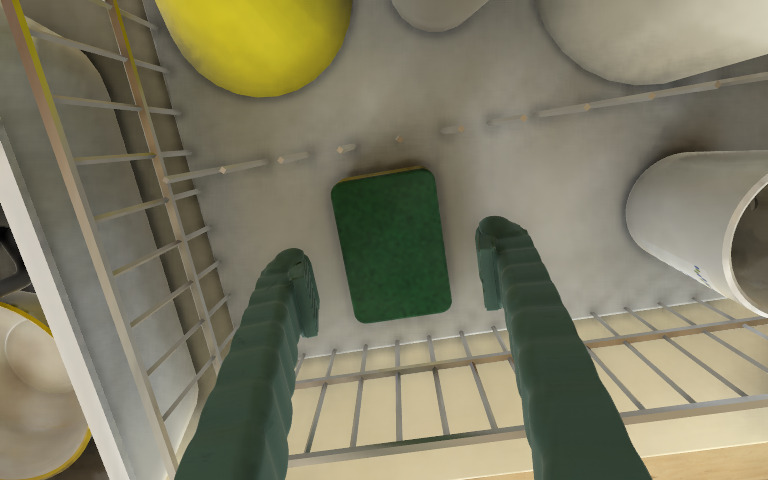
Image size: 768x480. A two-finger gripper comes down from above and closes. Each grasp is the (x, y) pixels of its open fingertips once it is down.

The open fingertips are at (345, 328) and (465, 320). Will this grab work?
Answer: No

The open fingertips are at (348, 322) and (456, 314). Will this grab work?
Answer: No

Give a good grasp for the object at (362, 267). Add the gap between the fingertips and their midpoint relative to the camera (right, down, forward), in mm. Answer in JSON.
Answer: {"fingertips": [[331, 250], [455, 230]], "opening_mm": 87, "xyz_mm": [6, 0, 283]}

